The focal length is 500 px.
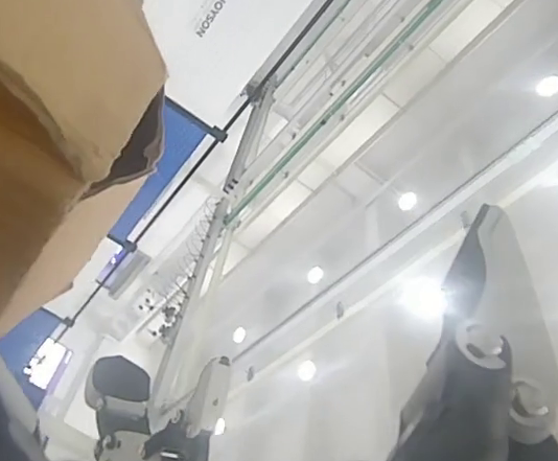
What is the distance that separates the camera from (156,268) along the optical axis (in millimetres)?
6769

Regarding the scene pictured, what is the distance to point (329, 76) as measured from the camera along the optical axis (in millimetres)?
5812

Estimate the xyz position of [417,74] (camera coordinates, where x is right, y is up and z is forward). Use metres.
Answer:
(1.492, 1.679, 5.442)

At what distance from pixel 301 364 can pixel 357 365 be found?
2.574 feet

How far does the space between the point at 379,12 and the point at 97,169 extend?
224.80 inches

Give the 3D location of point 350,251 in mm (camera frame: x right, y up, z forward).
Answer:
(805, -228, 5871)

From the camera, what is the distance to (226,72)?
3.22 metres

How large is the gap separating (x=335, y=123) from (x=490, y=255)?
19.786 ft

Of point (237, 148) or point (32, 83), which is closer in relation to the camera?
point (32, 83)

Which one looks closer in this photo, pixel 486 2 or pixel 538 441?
pixel 538 441

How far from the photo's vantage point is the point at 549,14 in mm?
4398

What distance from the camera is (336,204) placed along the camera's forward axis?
20.182 ft

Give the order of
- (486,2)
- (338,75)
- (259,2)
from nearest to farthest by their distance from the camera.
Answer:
(259,2), (486,2), (338,75)

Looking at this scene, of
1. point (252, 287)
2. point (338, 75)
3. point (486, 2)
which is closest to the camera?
point (486, 2)

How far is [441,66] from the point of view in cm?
533.1

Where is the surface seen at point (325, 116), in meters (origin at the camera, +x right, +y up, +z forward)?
(0.557, 1.366, 6.007)

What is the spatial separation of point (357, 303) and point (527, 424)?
5531 mm

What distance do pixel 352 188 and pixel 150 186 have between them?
283.0 centimetres

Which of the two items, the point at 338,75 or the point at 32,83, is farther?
the point at 338,75

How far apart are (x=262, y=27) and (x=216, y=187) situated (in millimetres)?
3580

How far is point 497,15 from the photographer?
491.3 centimetres

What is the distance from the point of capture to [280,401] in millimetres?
6400

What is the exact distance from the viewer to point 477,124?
4.92 m
